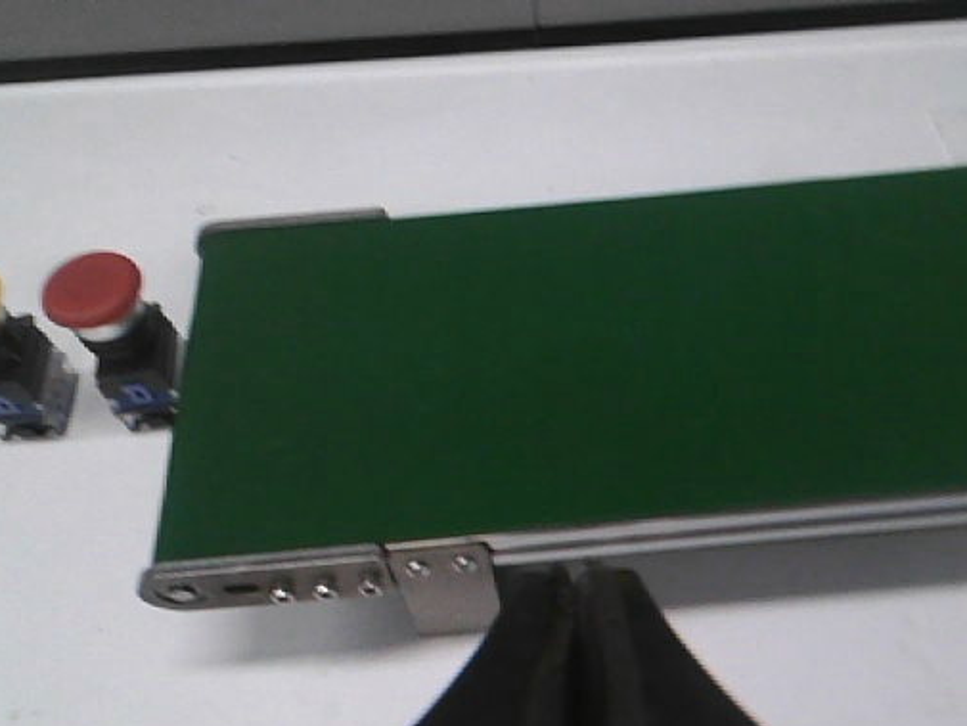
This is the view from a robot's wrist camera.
Prompt: how wide is the red button, more than 2 centimetres?
Response: yes

Prompt: What distance separates the red button from the camera? Round it.
Response: about 37 centimetres

Prompt: The green conveyor belt at (688, 345) is how far from the red button at (100, 292)? Round it.
Response: about 23 centimetres

